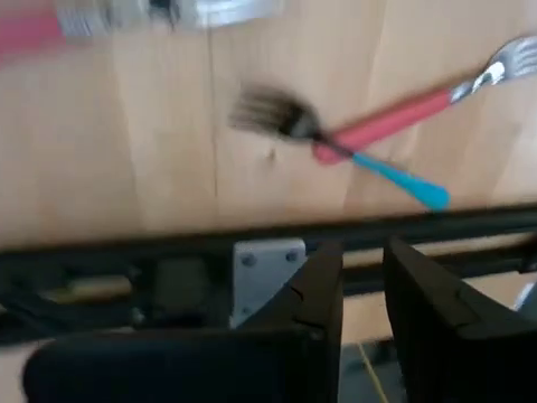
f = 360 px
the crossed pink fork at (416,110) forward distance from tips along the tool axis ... 14.7 cm
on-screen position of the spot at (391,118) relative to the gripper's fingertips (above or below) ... above
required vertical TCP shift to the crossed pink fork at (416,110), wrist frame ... up: 2.7 cm
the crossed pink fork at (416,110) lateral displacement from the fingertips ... right: 5.0 cm
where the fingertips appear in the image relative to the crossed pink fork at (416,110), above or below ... below
